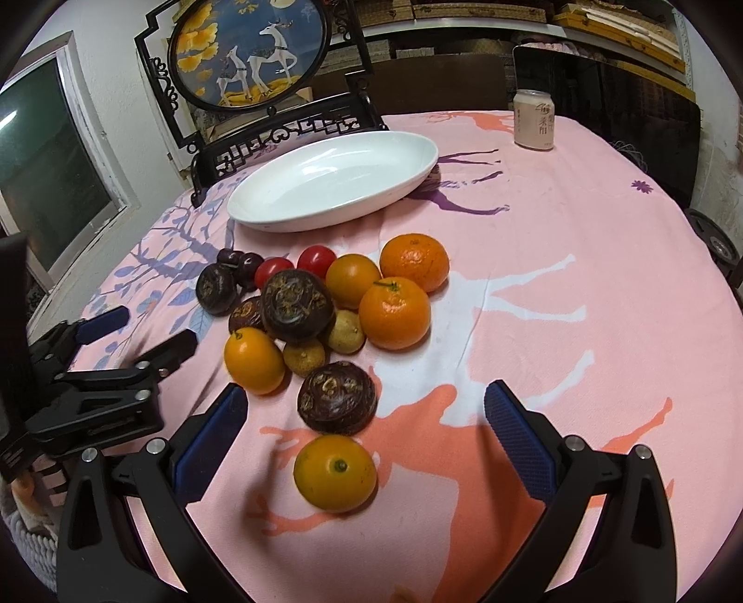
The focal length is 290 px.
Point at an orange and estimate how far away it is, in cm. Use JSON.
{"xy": [395, 308], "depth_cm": 14.7}
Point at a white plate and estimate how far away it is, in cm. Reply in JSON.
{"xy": [342, 178], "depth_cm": 33.4}
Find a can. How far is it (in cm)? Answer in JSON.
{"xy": [532, 105], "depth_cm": 27.4}
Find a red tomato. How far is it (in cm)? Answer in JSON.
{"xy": [316, 258], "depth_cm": 20.1}
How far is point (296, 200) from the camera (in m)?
0.32
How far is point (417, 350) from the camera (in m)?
0.16
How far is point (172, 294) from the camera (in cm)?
25.0
